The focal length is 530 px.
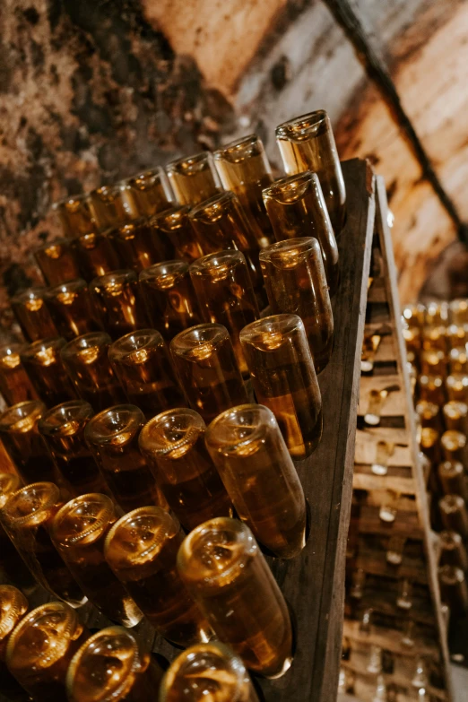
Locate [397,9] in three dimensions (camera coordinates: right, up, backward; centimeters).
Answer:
(82, 172, -265)

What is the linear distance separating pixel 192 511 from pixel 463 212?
12.3 feet

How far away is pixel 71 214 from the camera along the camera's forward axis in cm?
152

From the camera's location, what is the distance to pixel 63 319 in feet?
4.08

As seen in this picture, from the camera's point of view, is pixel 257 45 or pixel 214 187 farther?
pixel 257 45

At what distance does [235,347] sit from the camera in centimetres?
99

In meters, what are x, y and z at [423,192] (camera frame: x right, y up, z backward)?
(1.26, 1.05, -3.50)

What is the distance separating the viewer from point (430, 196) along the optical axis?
3.57 metres

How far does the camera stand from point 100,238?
132cm

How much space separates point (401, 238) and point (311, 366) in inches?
120

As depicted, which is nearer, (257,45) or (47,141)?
(47,141)

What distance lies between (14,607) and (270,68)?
2.47m

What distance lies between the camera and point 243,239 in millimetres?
1119

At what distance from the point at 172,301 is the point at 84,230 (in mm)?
625

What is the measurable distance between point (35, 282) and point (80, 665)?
159 cm

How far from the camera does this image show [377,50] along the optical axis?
8.93ft

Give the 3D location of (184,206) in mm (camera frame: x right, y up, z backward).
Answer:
(-110, 320, -1168)

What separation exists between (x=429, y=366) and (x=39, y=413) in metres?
1.56

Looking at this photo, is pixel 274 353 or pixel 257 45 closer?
pixel 274 353

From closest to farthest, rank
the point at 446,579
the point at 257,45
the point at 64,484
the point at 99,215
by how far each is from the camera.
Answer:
the point at 64,484 < the point at 99,215 < the point at 446,579 < the point at 257,45

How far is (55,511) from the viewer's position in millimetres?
802

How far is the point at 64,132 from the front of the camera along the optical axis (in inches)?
77.5

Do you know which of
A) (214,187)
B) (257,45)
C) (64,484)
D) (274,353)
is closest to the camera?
(274,353)
